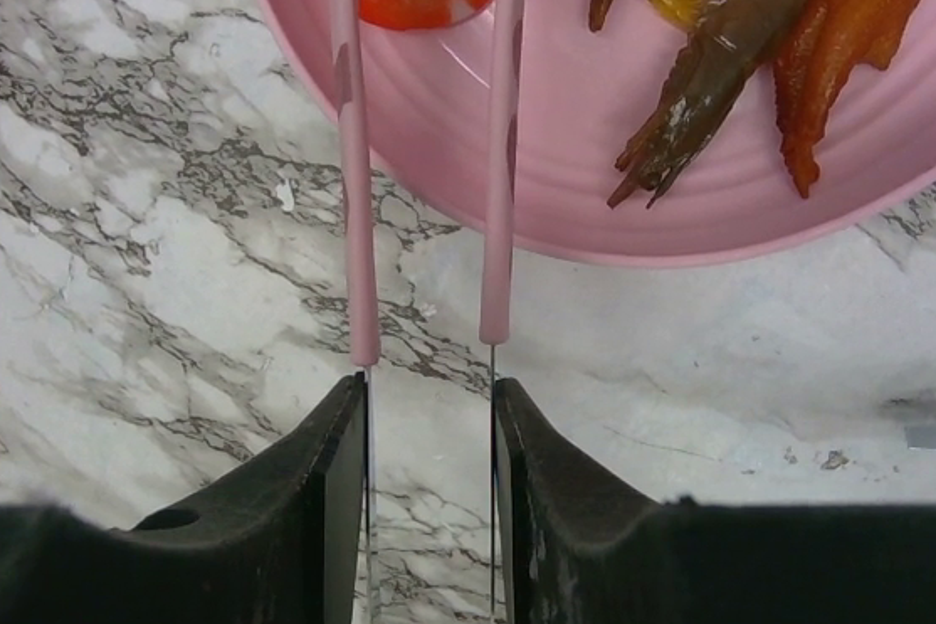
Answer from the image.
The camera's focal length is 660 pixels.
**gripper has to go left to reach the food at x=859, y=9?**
no

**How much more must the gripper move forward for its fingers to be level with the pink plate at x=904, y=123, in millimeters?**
I'd say 50mm.

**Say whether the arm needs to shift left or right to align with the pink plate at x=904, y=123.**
That's right.

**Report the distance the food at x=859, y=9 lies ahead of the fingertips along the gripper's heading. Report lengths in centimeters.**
5.8cm more.

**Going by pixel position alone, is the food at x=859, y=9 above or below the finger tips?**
In the photo, the food at x=859, y=9 is above the finger tips.

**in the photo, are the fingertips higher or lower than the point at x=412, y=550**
In the photo, the fingertips appear higher than the point at x=412, y=550.

